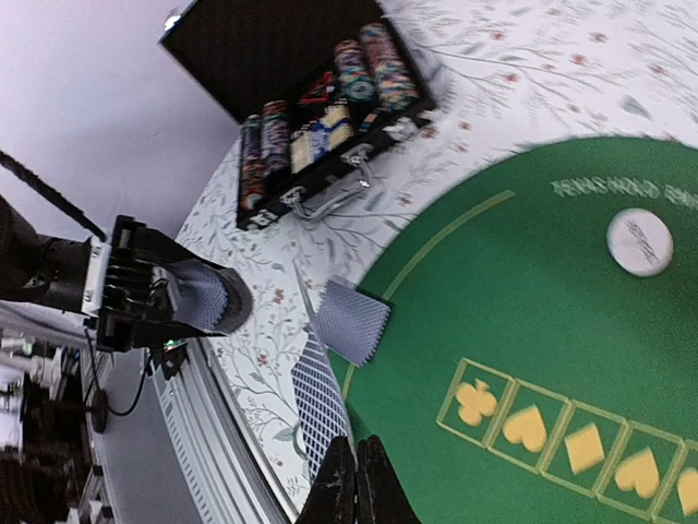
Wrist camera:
I need the actual distance from the spot at pixel [96, 109] to the spot at pixel [302, 130], not the on-screen one. Use meters. No need to be exact. Leave out the unit. 0.41
depth of the white disc at [640, 241]
Use meters. No need to be exact. Leave out the unit. 0.21
What's the camera depth reading for the spot at pixel [302, 130]? Use meters. No need to be exact. Leave out the unit. 0.47
Along the camera's optical axis, how much farther is the spot at pixel [96, 109] than the spot at pixel [432, 511]? Use meters. No need to be exact. Leave out the unit. 0.28
How far is the white disc at [640, 241] from the spot at pixel [248, 175]? Use meters. No need to be exact. Leave out the unit. 0.45
